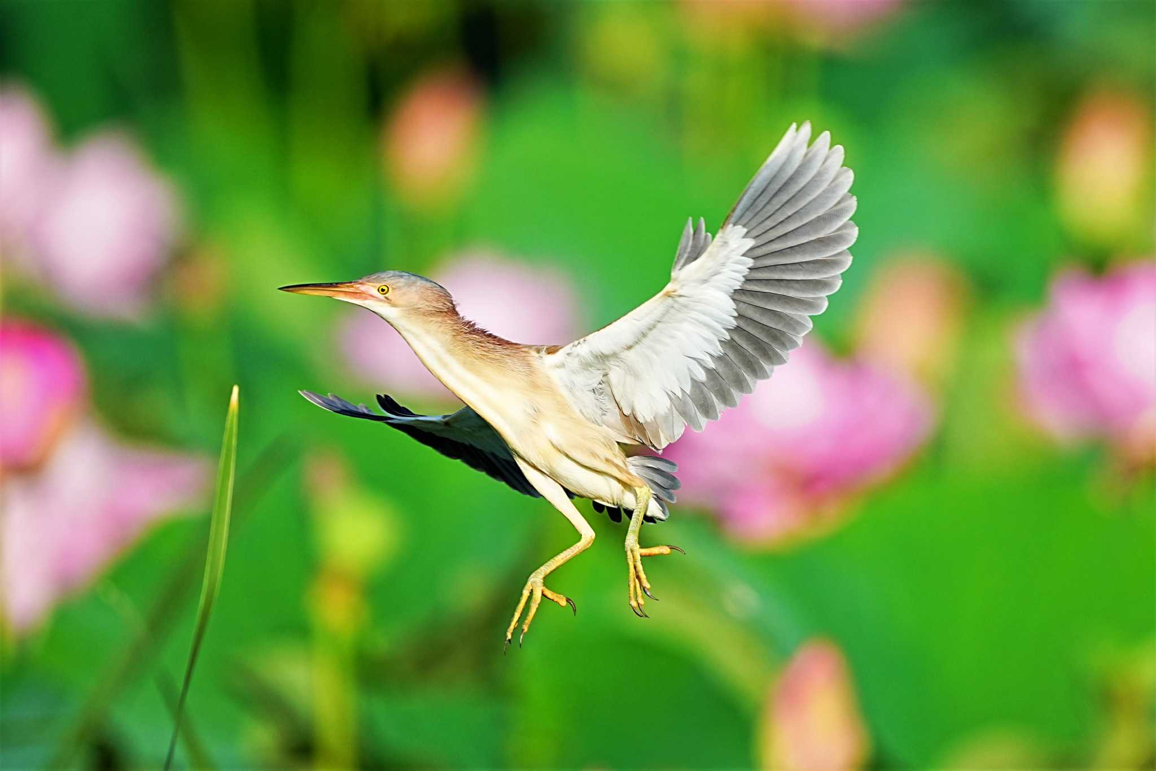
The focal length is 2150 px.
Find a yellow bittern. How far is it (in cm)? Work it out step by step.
Position in the image: (628, 358)
Edges: (452, 455), (854, 229)
Span in pixels = √((854 - 452)² + (455 - 229)²) = 461 px
Physical span ≈ 26.0 cm
Distance from the camera = focal length × physical span / span in pixels = 2150 × 26.0 / 461 = 121.3 cm
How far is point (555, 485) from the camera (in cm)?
119.1
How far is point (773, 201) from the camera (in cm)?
119.3
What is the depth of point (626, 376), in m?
1.264
